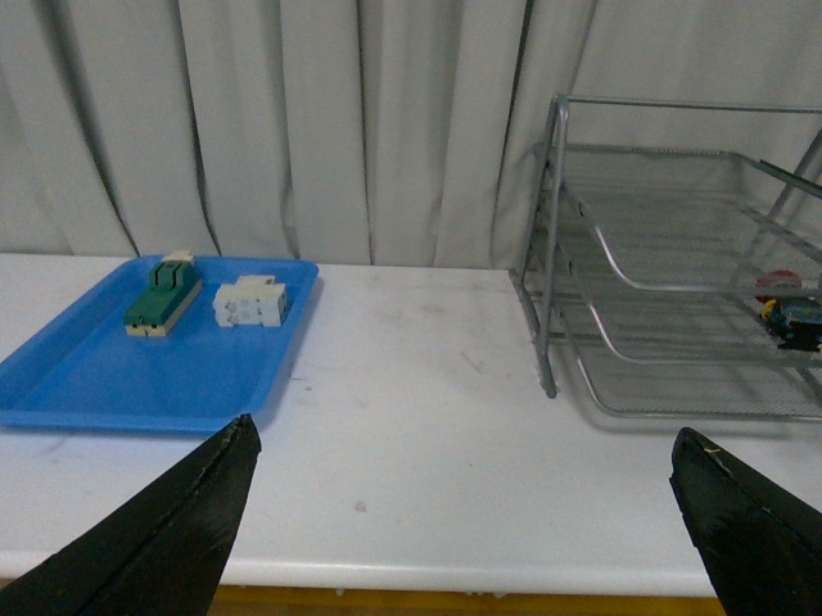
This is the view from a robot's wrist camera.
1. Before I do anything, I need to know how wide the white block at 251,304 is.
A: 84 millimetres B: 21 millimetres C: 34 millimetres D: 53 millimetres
A
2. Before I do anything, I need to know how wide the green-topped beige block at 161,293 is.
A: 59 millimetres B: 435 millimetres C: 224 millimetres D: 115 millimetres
A
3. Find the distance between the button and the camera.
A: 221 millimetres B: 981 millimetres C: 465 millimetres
C
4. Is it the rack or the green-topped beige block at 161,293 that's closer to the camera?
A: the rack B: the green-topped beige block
A
